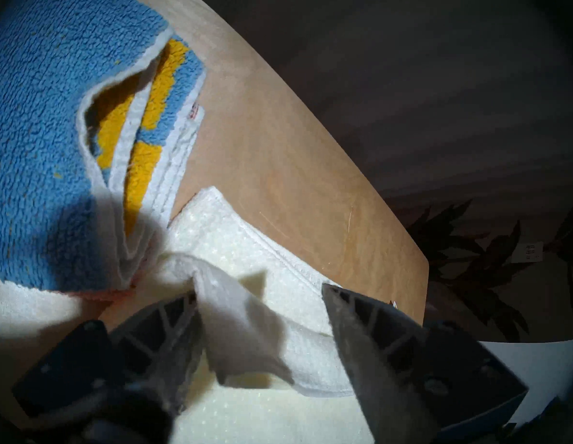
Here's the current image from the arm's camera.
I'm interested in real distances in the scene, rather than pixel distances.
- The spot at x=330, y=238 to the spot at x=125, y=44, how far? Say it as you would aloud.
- twenty-four centimetres
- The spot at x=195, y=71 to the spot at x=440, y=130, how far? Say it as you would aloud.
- eighty-nine centimetres
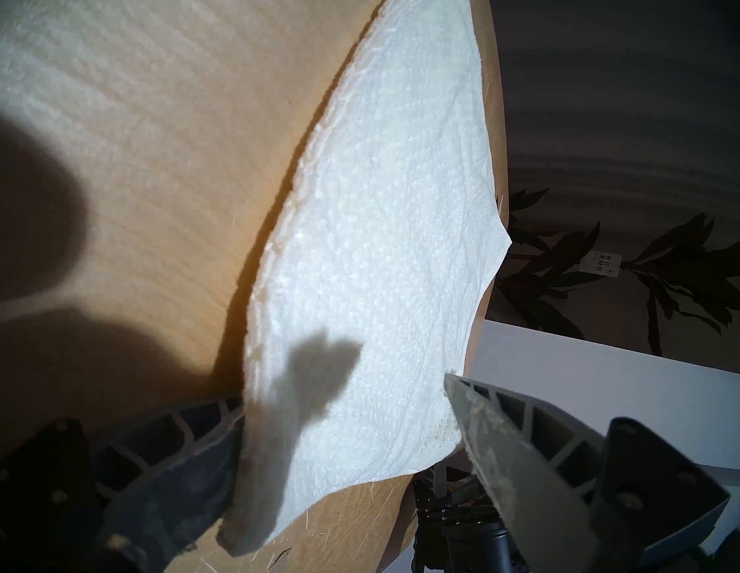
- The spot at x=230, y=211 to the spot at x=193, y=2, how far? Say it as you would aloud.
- five centimetres
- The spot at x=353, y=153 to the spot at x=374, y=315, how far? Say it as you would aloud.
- eight centimetres
